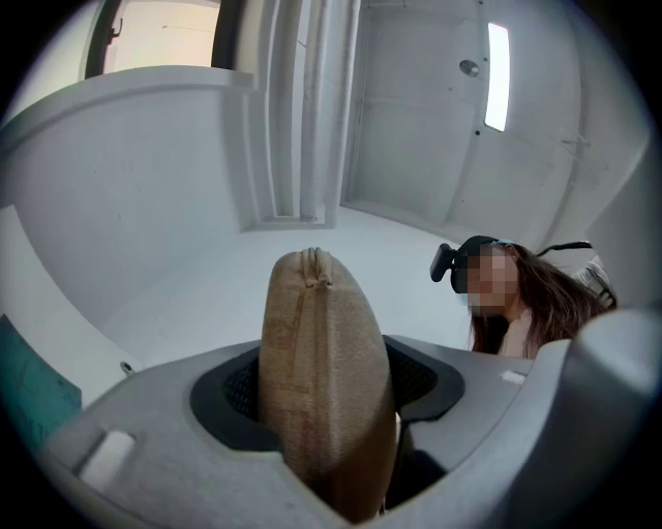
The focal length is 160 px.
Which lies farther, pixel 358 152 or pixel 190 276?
pixel 358 152

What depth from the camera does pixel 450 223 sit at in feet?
5.624

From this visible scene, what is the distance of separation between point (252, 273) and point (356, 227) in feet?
2.731

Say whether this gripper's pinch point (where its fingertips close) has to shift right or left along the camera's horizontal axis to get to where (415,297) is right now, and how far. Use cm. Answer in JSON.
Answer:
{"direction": "right", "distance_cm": 38.9}

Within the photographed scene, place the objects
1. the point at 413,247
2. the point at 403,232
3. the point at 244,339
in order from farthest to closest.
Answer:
the point at 403,232
the point at 413,247
the point at 244,339

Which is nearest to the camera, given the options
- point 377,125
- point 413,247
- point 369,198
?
point 413,247

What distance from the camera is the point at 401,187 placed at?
5.984 ft

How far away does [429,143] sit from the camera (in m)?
1.368

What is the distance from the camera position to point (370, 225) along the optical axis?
4.155 ft

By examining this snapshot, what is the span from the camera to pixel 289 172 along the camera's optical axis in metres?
1.067

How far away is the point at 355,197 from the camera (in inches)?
86.69

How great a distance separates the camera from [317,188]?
1118 mm

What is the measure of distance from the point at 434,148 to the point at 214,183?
85.06 inches

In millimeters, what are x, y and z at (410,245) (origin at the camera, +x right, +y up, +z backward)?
(578, 119, -1064)

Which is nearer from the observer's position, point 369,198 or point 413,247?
point 413,247

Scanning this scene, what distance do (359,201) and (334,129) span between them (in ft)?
4.639

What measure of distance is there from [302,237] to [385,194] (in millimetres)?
1541

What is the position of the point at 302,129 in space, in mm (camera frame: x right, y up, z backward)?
(-180, 847, -817)

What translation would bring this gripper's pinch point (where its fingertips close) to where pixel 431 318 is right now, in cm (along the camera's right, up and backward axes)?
(42.3, -19.2, -46.8)

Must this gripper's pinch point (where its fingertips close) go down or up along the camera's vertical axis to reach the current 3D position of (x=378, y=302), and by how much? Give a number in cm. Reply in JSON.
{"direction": "down", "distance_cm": 12.1}

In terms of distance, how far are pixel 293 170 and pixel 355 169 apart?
121.8 centimetres

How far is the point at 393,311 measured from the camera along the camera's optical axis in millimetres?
603

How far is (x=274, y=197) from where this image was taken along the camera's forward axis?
117.3cm

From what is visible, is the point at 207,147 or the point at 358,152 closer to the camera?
the point at 207,147

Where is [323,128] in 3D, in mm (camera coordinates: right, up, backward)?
(-48, 852, -820)

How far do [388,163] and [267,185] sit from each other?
1.540 m

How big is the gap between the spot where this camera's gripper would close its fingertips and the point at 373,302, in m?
0.572
